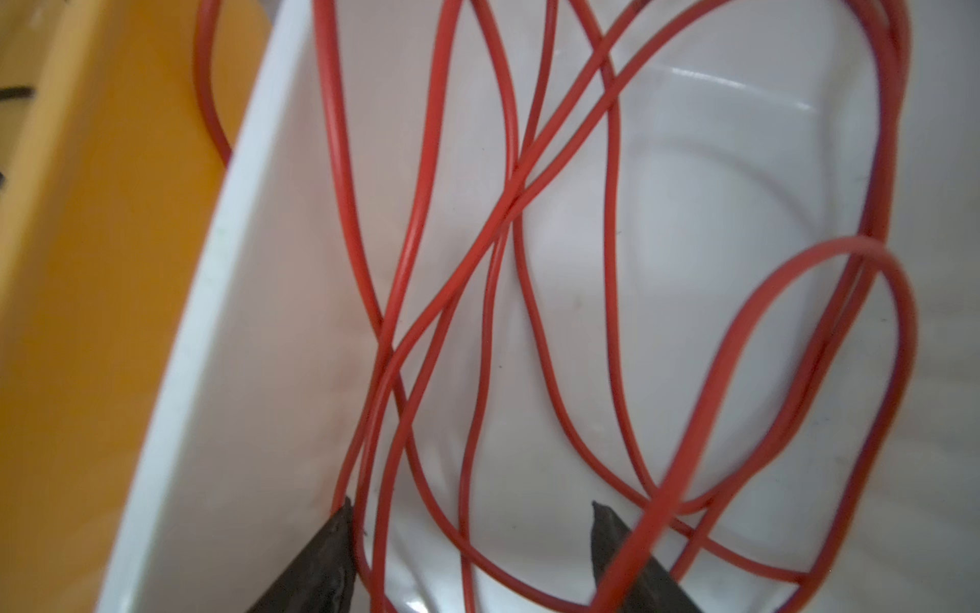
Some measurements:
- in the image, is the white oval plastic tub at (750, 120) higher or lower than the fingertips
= higher
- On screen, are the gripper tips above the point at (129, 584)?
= yes
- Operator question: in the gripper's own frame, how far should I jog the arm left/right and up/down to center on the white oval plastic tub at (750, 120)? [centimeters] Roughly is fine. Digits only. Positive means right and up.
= [9, 9]
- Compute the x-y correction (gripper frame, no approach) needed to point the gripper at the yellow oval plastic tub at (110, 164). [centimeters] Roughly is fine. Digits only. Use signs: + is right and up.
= [-7, 8]
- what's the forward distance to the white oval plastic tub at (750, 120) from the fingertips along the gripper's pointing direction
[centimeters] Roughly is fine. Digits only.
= 6
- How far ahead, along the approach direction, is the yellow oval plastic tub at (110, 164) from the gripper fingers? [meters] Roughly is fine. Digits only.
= 0.01
